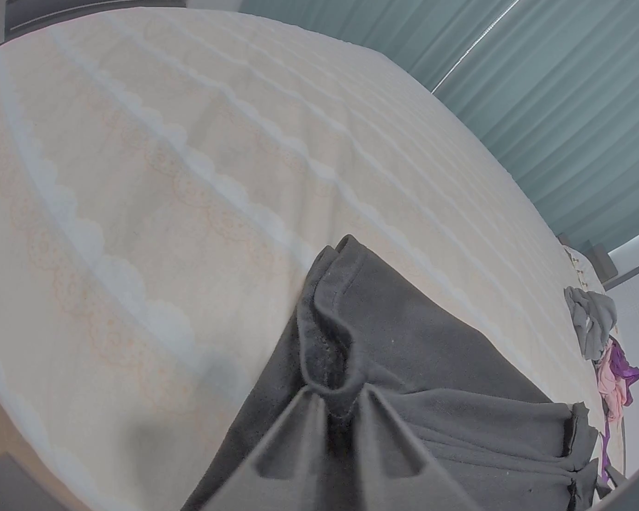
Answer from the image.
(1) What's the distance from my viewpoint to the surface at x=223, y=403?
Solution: 8.4 centimetres.
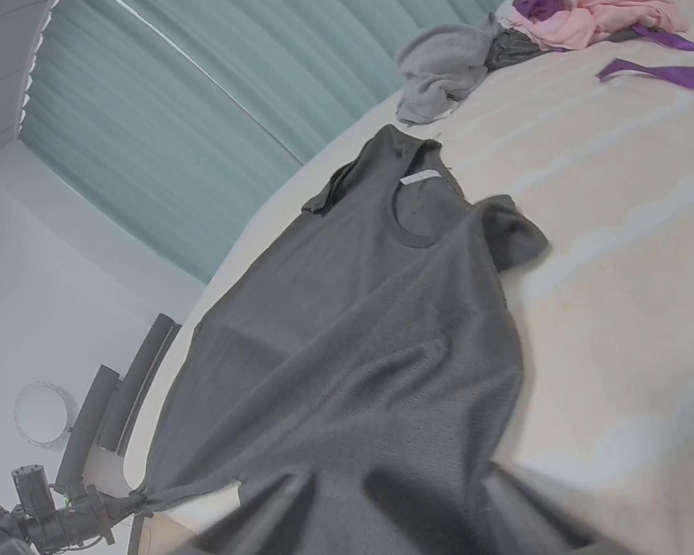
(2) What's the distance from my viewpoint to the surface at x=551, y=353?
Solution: 7.9 centimetres.
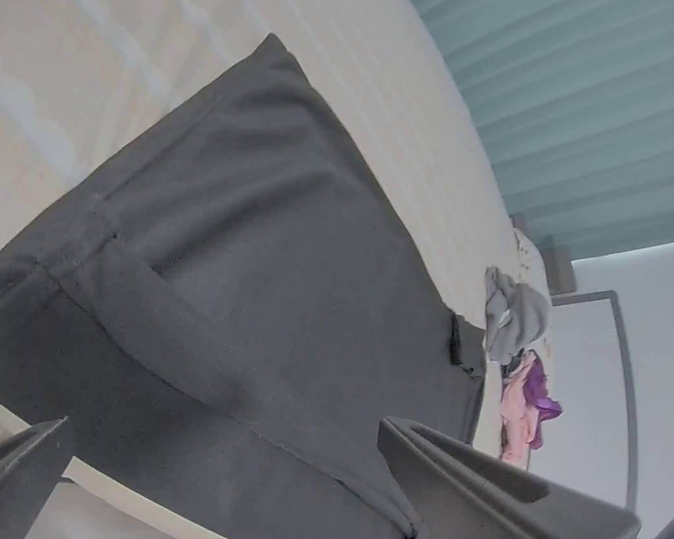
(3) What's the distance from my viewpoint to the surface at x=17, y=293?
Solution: 8.4 centimetres.
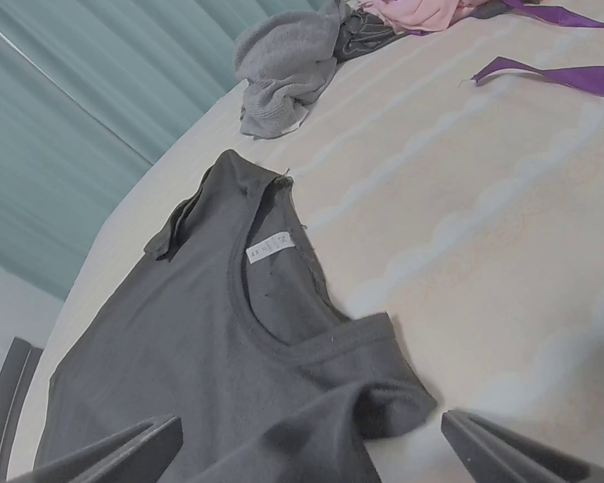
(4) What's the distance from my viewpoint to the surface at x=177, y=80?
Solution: 133.5 centimetres.
